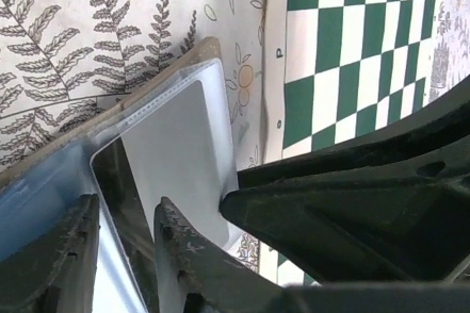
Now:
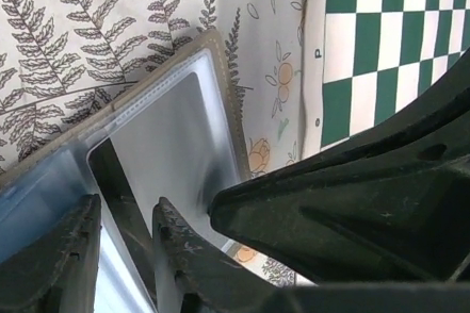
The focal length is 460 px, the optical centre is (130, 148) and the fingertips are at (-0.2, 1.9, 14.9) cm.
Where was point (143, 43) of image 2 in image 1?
[88, 55]
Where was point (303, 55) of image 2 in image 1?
[263, 56]
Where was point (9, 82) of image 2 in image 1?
out of view
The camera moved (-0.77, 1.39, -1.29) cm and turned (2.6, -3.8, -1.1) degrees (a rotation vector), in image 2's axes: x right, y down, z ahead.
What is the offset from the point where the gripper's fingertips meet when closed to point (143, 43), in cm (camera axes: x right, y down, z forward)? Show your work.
Same point in image 1: (88, 55)
Lens distortion: small
Corrected for the turn = (88, 55) rotated by (-2.6, 3.8, 1.1) degrees = (120, 76)
Disparity in y = 76 - 43 = 33 px
Pixels from centre = 76 - 148 = -72 px
Depth = (focal length × move down - pixels from centre × move ahead) / disparity = (460 × 1.39 - (-72) × (-1.29)) / 33 = (639.4 - 92.88) / 33 = 546.52 / 33 = 16.6 cm
Right of the camera = (x - centre x) × depth / focal length = (143 - 130) × 16.6 / 460 = 0.5 cm
Down from the camera = (y - centre y) × depth / focal length = (43 - 148) × 16.6 / 460 = -3.8 cm
Offset = (right, down, depth) - fingertips = (0.5, -3.8, 16.6) - (-0.2, 1.9, 14.9) = (0.7, -5.7, 1.7) cm
Would closing now pinch that exact spot? no
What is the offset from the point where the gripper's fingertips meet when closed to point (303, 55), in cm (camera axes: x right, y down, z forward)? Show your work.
Same point in image 1: (263, 56)
Lens distortion: small
Corrected for the turn = (263, 56) rotated by (-2.6, 3.8, 1.1) degrees = (297, 79)
Disparity in y = 79 - 55 = 24 px
Pixels from centre = 79 - 148 = -69 px
Depth = (focal length × move down - pixels from centre × move ahead) / disparity = (460 × 1.39 - (-69) × (-1.29)) / 24 = (639.4 - 89.01) / 24 = 550.39 / 24 = 22.9 cm
Right of the camera = (x - centre x) × depth / focal length = (303 - 130) × 22.9 / 460 = 8.6 cm
Down from the camera = (y - centre y) × depth / focal length = (55 - 148) × 22.9 / 460 = -4.6 cm
Offset = (right, down, depth) - fingertips = (8.6, -4.6, 22.9) - (-0.2, 1.9, 14.9) = (8.8, -6.5, 8.0) cm
Would closing now pinch that exact spot? no
